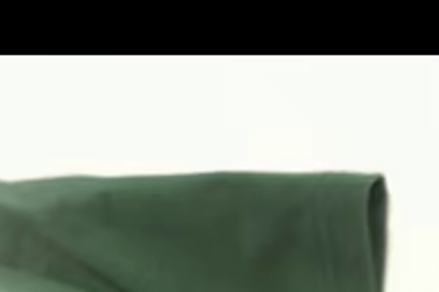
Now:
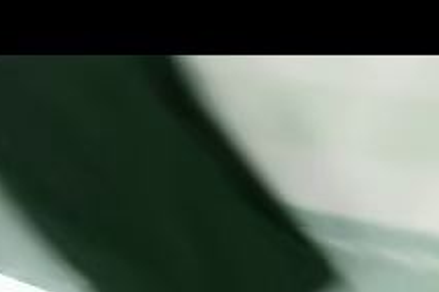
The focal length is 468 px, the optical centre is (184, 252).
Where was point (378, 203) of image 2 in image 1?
out of view
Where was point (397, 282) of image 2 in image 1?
out of view
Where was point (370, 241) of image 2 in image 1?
out of view
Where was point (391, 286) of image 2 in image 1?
out of view
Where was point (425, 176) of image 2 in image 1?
out of view
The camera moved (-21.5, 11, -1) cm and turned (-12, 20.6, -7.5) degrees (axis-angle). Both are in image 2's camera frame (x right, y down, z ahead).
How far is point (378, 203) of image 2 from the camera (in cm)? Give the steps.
In image 1: out of view, so can't triangulate
Depth by eye ≈ 29.2 cm
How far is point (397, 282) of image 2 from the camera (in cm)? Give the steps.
In image 1: out of view, so can't triangulate
Depth by eye ≈ 30.3 cm
